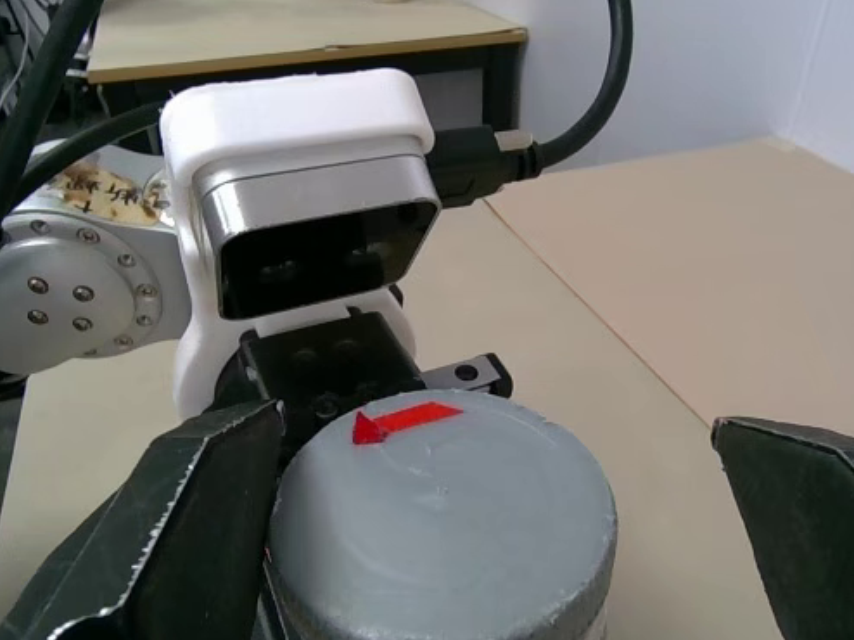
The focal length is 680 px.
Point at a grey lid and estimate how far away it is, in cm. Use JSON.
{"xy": [441, 556], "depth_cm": 8.5}
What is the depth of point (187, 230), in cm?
13.0
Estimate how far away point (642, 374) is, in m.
0.453
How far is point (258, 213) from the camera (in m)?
0.114
